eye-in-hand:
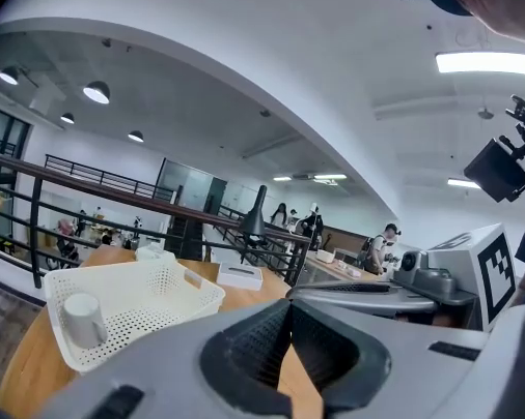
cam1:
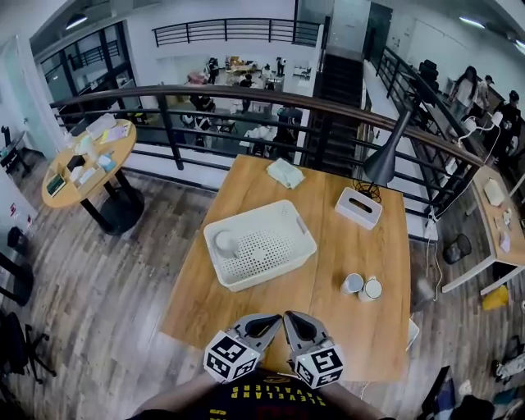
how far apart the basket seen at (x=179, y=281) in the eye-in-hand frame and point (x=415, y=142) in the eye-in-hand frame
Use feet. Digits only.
13.1

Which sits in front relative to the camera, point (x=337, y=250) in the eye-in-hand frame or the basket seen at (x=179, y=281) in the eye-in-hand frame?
basket seen at (x=179, y=281) in the eye-in-hand frame

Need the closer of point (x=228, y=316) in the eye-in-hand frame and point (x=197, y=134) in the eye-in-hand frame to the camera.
point (x=228, y=316) in the eye-in-hand frame

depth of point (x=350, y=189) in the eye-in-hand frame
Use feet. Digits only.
16.1

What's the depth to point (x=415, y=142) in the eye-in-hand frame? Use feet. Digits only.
6.9

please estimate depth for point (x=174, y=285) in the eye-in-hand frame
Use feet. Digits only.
1.4

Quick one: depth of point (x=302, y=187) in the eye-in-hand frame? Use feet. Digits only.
21.0

